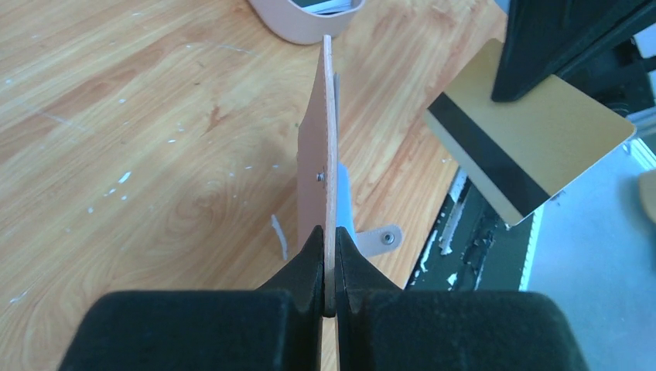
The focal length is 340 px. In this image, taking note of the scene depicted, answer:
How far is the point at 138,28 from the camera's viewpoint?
241mm

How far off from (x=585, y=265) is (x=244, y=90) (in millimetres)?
454

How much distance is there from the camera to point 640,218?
537 mm

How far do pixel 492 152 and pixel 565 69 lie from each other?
1.72 inches

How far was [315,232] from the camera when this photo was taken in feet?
0.426

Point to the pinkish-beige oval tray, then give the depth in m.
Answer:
(298,24), 0.278 m

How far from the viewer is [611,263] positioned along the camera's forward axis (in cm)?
45.0

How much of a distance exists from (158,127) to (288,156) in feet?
0.307

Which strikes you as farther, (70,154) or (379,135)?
(379,135)

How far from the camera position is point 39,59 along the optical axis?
0.205m

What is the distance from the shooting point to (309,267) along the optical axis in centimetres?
9.4

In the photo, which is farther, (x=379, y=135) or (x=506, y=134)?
(x=379, y=135)

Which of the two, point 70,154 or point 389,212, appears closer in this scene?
point 70,154

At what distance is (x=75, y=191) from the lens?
19.2 centimetres

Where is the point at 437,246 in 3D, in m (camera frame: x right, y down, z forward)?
(0.097, 0.054, 0.312)

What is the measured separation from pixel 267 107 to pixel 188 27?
0.286 ft

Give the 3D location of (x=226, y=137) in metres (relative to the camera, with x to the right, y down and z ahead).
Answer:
(-0.080, -0.038, 0.247)

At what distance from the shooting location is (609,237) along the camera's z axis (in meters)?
0.469
